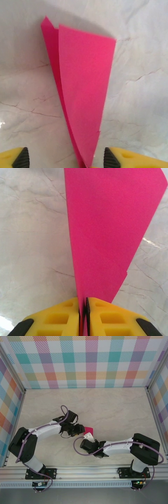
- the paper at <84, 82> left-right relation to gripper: right
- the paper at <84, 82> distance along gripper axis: 3.0 inches
